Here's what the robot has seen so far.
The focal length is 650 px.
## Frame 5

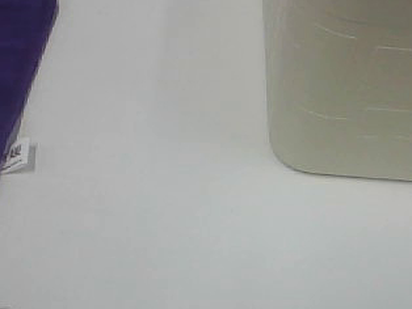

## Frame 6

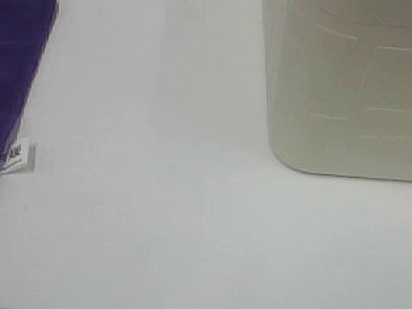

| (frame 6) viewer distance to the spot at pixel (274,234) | 17.0 inches |
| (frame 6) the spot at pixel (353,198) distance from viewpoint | 17.9 inches |
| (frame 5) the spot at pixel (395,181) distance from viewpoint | 18.4 inches |
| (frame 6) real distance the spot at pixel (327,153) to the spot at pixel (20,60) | 9.7 inches |
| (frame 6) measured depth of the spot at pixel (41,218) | 16.9 inches |
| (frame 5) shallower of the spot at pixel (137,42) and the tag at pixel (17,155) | The tag at pixel (17,155) |
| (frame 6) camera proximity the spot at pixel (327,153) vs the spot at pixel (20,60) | The spot at pixel (327,153) |
